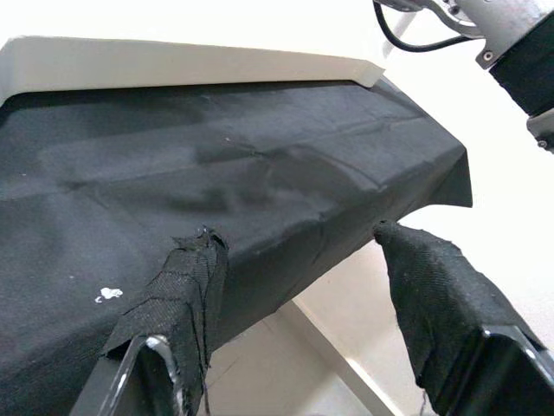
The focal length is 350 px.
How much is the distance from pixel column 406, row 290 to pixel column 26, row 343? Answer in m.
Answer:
Looks like 0.12 m.
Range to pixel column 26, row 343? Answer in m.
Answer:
The camera is 0.11 m from pixel column 26, row 343.
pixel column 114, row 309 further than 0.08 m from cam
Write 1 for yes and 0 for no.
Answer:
1
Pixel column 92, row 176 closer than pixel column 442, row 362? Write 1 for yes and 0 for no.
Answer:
0
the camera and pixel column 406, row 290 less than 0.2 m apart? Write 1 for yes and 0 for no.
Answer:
1
